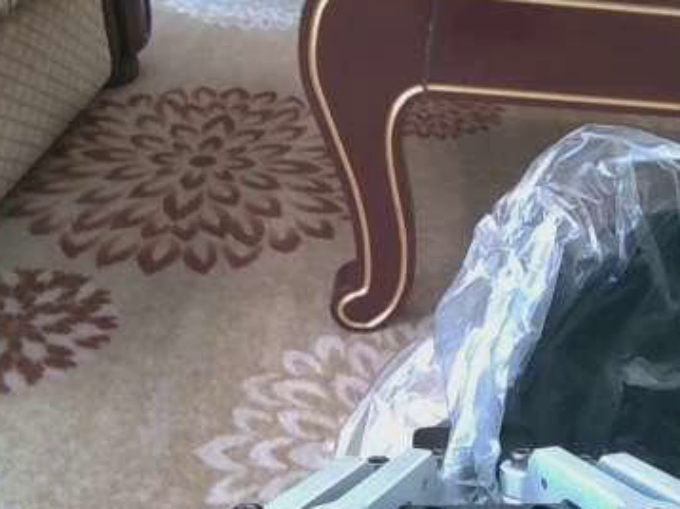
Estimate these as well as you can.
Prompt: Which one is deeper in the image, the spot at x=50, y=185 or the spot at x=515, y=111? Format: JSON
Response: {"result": "spot at x=515, y=111"}

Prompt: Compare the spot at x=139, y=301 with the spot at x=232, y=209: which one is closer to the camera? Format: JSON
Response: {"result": "spot at x=139, y=301"}

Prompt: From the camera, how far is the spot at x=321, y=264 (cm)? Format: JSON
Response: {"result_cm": 101.2}

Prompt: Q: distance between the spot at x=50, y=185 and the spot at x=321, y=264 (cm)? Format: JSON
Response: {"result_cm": 44.5}

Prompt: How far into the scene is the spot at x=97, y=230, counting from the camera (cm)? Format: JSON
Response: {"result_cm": 107.0}

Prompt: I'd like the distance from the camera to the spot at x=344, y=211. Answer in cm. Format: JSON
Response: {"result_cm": 111.8}

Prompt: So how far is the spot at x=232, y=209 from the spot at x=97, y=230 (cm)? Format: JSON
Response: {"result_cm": 18.4}

